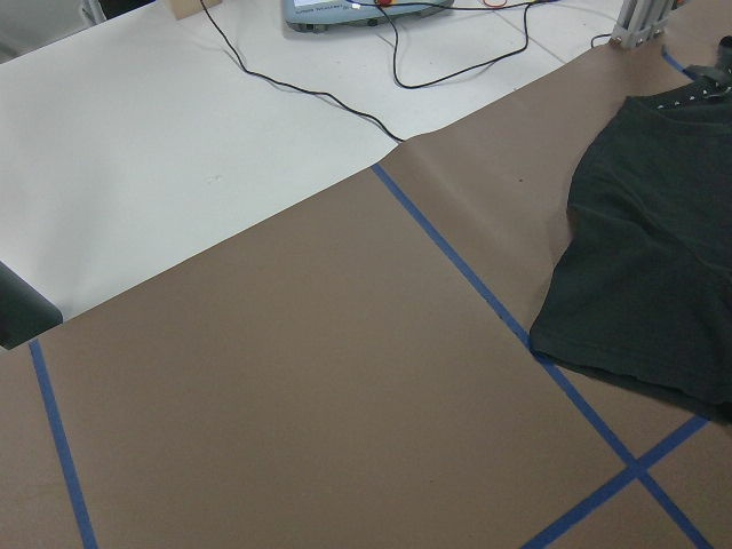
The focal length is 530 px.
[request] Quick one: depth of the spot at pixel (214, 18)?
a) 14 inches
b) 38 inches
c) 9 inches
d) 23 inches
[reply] b)
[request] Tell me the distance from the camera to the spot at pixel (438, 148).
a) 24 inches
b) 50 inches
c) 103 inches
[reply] a)
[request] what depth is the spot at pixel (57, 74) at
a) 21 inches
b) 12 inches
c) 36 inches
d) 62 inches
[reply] c)
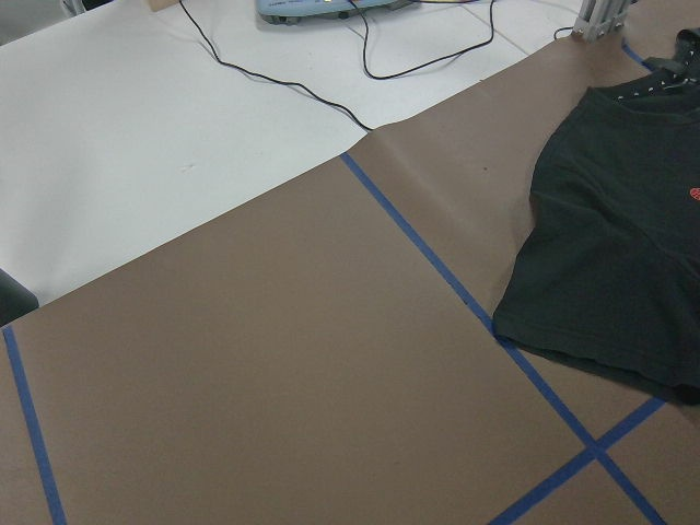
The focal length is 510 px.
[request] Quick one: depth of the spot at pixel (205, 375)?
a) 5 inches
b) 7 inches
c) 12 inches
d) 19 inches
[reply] d)
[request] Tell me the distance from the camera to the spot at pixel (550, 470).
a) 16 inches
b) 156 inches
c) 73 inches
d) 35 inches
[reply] a)
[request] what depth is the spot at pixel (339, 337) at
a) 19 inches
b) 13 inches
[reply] a)
